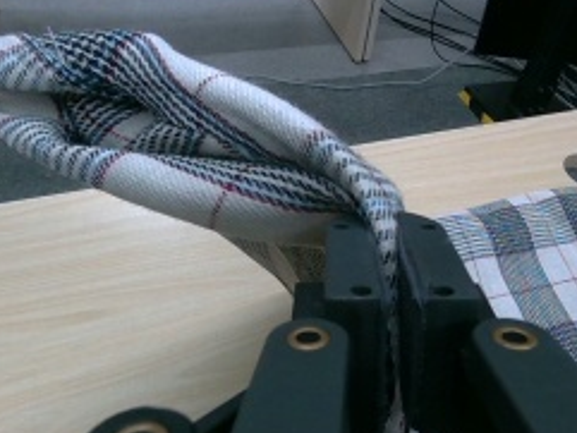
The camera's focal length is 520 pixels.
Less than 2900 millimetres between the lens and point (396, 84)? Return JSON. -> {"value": true}
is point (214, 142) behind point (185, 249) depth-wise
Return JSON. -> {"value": false}
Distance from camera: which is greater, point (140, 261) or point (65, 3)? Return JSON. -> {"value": "point (65, 3)"}
